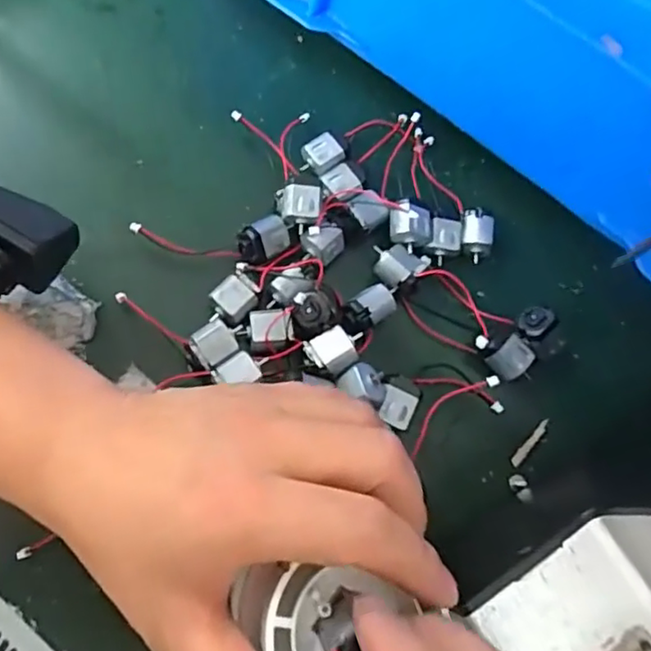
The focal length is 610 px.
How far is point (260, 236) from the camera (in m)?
0.29
